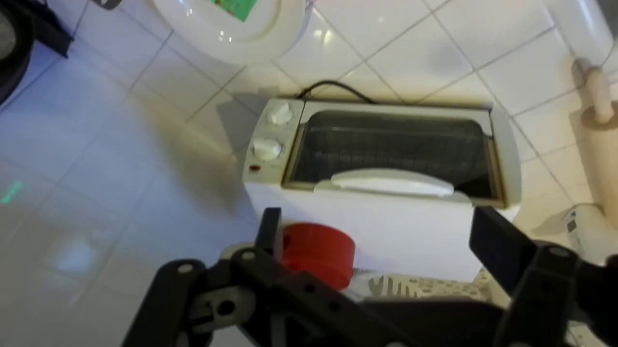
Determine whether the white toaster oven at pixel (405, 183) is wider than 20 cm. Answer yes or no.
Yes.
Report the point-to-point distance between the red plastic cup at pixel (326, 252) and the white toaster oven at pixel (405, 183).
Approx. 15.7 cm.
